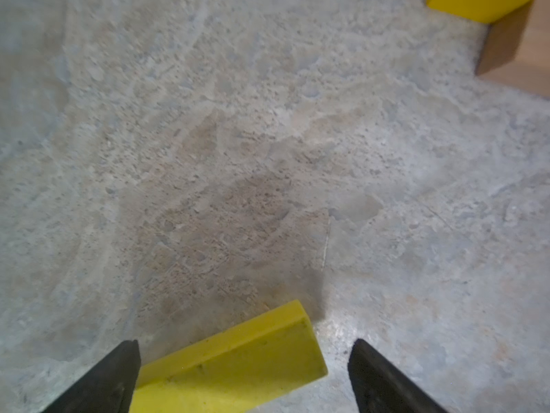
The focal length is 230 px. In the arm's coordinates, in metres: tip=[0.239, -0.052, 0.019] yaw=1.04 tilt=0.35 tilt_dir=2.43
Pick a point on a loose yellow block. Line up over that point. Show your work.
Loose yellow block: pixel (229, 368)
Spot straight below the gripper: (243, 346)
Gap right in the image ≈ -0.006 m
Gap up in the image ≈ -0.004 m
Image right, in the arm's axes = (cos(yaw), sin(yaw)) = (cos(1.04), sin(1.04)) = (0.506, 0.862)
Image up, in the arm's axes = (-sin(yaw), cos(yaw)) = (-0.862, 0.506)
Move = gap right × image right + gap up × image up = -0.006 × (0.506, 0.862) + (-0.004) × (-0.862, 0.506) = (0.000, -0.007) m
Goal = tip + move = (0.239, -0.052) + (0.000, -0.007) = (0.239, -0.059) m
Distance to move = √(0.000² + (-0.007)²) = 0.007 m
Lined up to begin with (within 0.02 m)? 0.007 < 0.02, so yes
